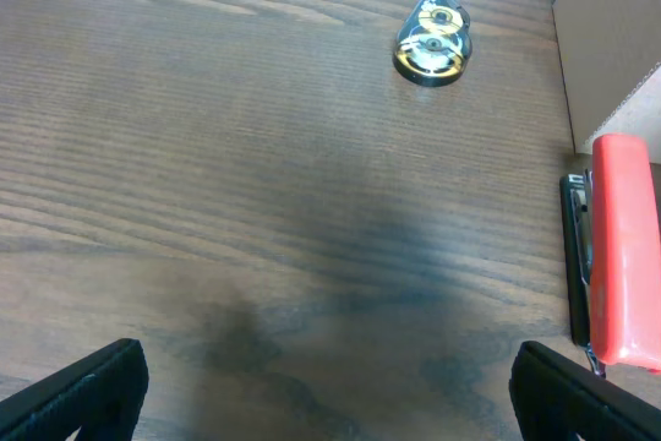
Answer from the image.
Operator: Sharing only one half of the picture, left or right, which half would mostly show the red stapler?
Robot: right
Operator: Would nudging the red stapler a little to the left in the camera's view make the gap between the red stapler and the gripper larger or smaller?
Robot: smaller
